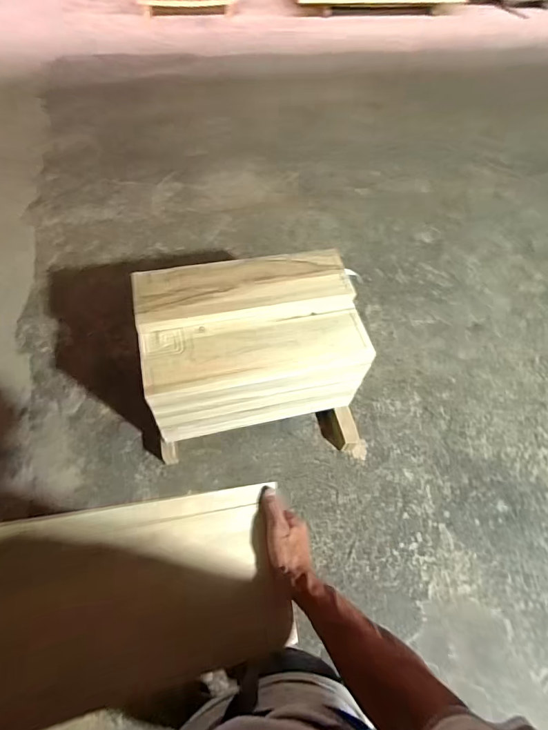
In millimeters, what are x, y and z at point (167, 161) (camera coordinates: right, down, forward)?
(-696, -1327, 2562)

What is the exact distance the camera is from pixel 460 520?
1.396m

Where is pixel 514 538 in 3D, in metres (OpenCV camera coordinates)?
(0.828, 0.598, 1.351)

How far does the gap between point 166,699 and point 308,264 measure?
1.373 m

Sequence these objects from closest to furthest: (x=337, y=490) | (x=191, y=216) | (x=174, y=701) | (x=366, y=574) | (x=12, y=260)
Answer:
(x=174, y=701), (x=366, y=574), (x=337, y=490), (x=12, y=260), (x=191, y=216)

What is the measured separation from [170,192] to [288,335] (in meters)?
1.619

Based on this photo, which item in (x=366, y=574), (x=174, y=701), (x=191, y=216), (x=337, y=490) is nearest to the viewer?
(x=174, y=701)

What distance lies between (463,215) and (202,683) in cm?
252.0

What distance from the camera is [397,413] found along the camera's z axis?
1.632m

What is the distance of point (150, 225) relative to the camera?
221.7 centimetres

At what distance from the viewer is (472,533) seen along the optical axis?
136.9 cm

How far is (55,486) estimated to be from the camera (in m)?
1.405

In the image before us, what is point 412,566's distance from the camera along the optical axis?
1310mm

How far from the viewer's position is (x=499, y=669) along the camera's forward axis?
114.9cm

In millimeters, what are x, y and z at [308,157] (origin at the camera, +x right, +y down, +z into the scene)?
(234, -1391, 2632)

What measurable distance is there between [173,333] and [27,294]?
113.1 cm

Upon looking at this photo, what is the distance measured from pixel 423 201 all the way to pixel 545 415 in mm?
1405

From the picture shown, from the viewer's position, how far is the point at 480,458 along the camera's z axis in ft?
5.017

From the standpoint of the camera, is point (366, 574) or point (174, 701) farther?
point (366, 574)

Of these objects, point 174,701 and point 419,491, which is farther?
point 419,491

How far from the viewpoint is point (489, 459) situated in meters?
1.532

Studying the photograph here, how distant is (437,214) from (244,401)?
1808 millimetres

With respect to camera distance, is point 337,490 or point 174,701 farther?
point 337,490
